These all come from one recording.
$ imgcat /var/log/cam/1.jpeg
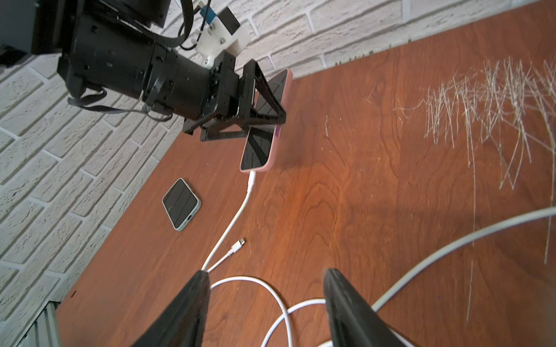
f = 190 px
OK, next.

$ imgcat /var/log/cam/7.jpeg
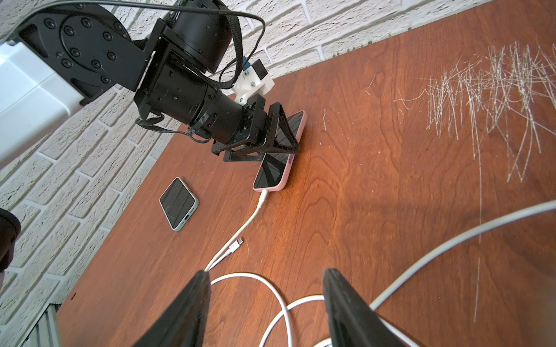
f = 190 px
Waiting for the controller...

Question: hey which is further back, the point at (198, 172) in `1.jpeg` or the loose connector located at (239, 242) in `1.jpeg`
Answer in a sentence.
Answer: Looking at the point at (198, 172) in `1.jpeg` and the loose connector located at (239, 242) in `1.jpeg`, the one further back is the point at (198, 172) in `1.jpeg`.

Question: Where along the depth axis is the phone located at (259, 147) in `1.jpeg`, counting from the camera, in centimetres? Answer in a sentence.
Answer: The picture puts the phone located at (259, 147) in `1.jpeg` at a depth of 27.1 centimetres.

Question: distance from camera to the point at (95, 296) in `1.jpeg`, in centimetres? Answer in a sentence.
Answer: Relative to the camera, the point at (95, 296) in `1.jpeg` sits at a depth of 44.8 centimetres.

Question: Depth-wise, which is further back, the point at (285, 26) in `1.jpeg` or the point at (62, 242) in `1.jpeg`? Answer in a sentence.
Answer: Of the point at (285, 26) in `1.jpeg` and the point at (62, 242) in `1.jpeg`, the more distant from the viewpoint is the point at (62, 242) in `1.jpeg`.

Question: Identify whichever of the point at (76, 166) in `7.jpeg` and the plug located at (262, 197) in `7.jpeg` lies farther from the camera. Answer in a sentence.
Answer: Checking the point at (76, 166) in `7.jpeg` against the plug located at (262, 197) in `7.jpeg`, the farther from the camera turns out to be the point at (76, 166) in `7.jpeg`.

